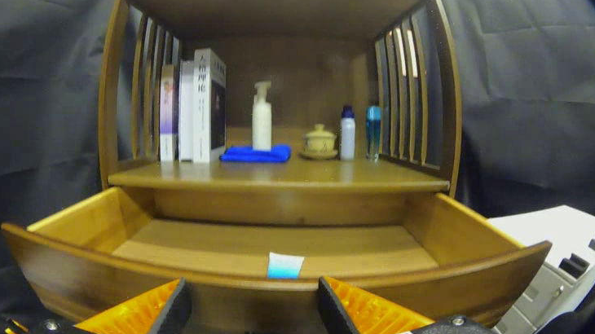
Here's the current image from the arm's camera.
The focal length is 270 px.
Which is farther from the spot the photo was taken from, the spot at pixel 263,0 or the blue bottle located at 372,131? blue bottle located at 372,131
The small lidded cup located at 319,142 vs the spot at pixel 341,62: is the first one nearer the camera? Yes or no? Yes.
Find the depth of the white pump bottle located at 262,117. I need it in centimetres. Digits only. 58.0
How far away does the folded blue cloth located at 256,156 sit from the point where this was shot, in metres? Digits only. 0.545
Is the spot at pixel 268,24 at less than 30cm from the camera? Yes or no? No.
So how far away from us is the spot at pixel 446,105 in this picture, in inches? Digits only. 14.8
